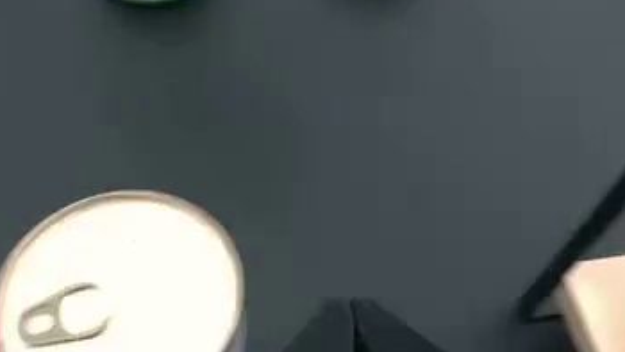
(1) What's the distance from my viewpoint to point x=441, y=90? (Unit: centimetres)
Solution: 37.7 centimetres
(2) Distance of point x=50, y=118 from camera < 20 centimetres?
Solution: no
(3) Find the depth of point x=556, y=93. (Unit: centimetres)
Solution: 38.3 centimetres
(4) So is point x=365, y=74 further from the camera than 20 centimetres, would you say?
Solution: yes
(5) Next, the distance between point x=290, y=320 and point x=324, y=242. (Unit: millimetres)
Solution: 48 millimetres
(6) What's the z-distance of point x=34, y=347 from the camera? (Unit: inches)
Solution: 7.5 inches
